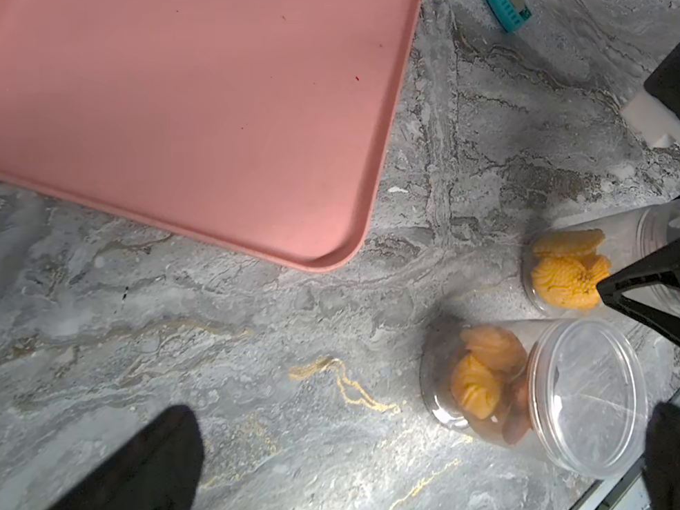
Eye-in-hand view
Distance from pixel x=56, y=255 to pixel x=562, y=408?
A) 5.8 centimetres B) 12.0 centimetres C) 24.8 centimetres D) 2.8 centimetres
C) 24.8 centimetres
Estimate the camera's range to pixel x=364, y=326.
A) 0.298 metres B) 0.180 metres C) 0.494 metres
A) 0.298 metres
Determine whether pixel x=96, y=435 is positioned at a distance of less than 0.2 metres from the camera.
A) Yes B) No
B) No
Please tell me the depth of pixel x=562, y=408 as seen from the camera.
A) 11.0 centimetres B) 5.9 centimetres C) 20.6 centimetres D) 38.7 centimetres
C) 20.6 centimetres
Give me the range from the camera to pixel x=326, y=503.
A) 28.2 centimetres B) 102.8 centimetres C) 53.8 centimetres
A) 28.2 centimetres
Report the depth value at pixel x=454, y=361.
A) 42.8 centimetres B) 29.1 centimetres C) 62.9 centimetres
B) 29.1 centimetres
